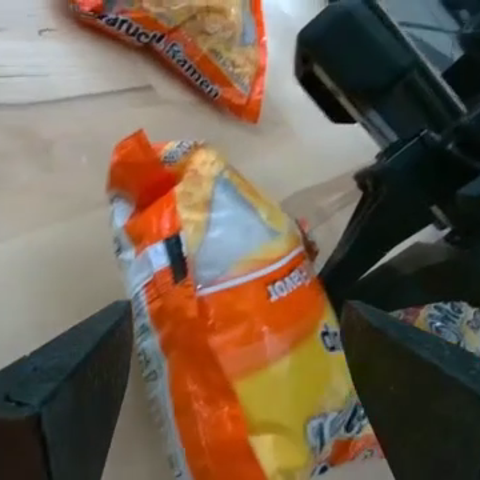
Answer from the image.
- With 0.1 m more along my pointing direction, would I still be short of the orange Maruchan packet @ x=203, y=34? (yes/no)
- Yes.
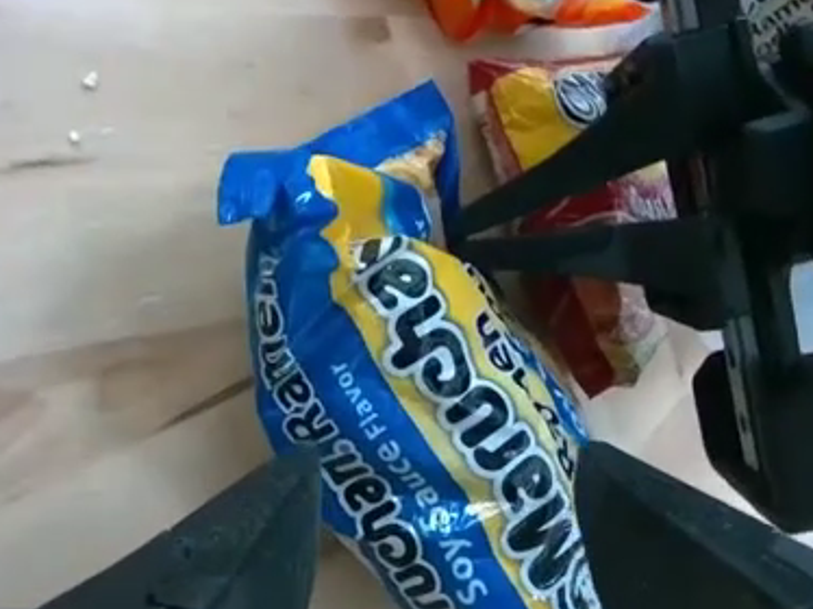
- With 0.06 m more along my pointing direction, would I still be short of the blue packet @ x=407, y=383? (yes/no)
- No.
